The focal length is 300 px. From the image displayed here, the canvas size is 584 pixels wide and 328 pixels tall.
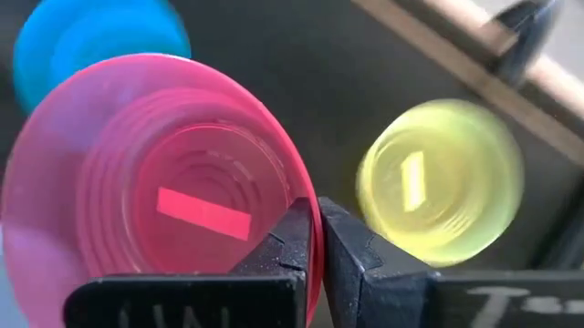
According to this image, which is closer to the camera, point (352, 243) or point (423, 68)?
point (352, 243)

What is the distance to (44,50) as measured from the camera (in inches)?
8.98

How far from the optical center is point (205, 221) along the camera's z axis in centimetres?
13.7

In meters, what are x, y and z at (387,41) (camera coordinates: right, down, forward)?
(0.086, -0.108, 0.261)

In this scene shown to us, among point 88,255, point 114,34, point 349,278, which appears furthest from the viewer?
point 114,34

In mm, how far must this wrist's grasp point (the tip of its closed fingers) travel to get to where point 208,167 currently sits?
56

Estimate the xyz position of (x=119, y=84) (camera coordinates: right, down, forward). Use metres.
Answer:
(-0.065, -0.030, 0.113)

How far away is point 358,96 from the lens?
26.0cm

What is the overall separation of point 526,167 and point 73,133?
1.084 feet

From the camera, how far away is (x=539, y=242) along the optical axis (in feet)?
0.86

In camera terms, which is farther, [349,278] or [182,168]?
[182,168]

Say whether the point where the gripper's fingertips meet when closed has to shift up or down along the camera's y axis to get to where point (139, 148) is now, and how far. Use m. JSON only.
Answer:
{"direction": "up", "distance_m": 0.025}

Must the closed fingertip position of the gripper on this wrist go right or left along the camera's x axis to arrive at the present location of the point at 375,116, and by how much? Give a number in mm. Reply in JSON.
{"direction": "right", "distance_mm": 64}

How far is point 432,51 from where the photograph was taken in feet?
0.86

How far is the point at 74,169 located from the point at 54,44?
0.17 meters

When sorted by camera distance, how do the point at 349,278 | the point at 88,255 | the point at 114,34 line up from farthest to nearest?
the point at 114,34, the point at 88,255, the point at 349,278

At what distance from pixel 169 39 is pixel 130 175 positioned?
0.16 meters

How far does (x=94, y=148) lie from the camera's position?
12.6 cm

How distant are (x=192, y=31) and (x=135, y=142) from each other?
0.17 meters

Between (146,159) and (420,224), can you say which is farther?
(420,224)

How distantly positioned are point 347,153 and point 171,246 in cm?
16.6

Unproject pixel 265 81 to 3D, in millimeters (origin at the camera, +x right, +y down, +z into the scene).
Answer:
(-21, -71, 257)

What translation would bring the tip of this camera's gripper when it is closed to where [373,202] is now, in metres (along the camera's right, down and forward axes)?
(0.061, 0.015, 0.145)

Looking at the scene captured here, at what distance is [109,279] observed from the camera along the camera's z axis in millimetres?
36

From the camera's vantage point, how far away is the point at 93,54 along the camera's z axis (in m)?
0.25

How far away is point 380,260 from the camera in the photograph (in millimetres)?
63

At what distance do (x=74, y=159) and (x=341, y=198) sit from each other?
19.2 cm
